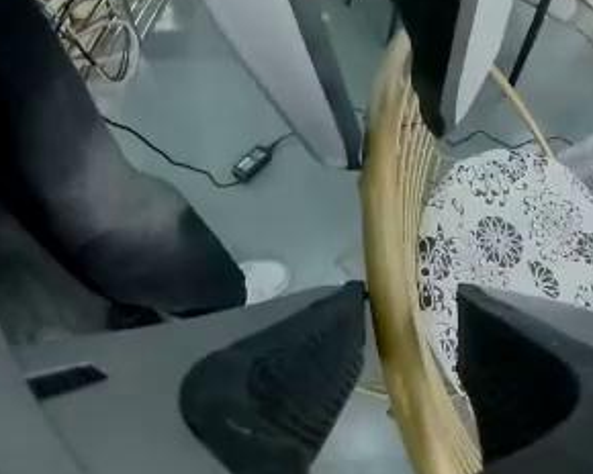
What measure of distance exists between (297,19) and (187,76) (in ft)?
4.205

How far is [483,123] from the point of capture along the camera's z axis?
1.029 m

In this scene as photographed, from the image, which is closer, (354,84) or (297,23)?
(297,23)

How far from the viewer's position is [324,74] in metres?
0.100

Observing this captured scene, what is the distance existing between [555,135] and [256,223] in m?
1.331

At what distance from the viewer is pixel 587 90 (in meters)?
1.098

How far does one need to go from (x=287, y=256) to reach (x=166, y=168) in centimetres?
50.5

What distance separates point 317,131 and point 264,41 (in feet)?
0.129

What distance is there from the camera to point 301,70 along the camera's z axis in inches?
3.94

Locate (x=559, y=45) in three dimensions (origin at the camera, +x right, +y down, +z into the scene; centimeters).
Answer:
(162.0, -113.9, 119.6)

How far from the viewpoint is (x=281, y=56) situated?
3.84 inches

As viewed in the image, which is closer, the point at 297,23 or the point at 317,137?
the point at 297,23

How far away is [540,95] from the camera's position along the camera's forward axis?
3.570 feet

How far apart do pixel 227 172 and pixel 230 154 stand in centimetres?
7.0

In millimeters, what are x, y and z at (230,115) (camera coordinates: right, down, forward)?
(-262, -427, 1116)

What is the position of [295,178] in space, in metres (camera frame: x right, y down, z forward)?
(-0.008, -0.191, 1.054)

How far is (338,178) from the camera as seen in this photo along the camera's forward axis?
1.047 meters

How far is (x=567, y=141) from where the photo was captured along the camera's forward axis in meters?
1.001

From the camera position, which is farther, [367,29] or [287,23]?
[367,29]

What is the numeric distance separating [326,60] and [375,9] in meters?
1.533

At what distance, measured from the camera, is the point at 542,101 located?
1.075 meters
